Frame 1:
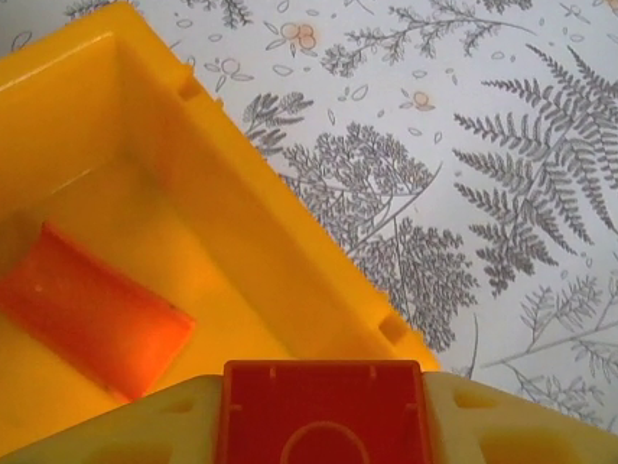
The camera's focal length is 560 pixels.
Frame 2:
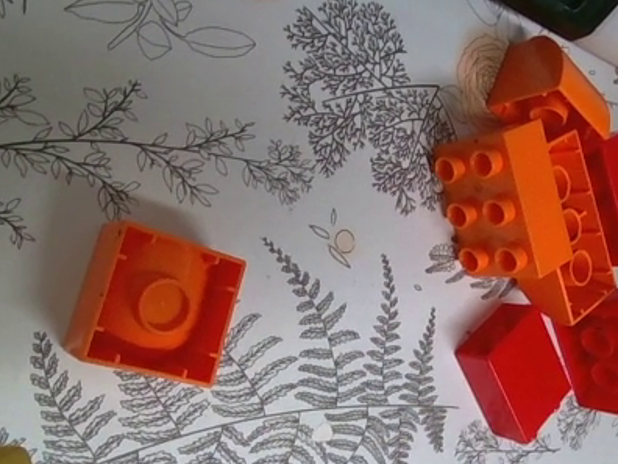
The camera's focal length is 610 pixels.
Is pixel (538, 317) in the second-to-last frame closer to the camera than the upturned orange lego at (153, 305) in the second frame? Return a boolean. false
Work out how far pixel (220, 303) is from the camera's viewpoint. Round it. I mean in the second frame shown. 15 centimetres
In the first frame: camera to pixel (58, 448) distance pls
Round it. 7 centimetres
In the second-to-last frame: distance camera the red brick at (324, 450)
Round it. 8 centimetres
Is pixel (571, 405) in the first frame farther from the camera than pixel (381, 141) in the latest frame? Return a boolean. true
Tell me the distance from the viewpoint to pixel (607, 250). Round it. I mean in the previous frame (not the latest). 28 centimetres
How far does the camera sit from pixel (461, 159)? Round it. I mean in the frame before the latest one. 27 centimetres
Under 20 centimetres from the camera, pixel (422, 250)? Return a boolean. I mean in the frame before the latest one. false
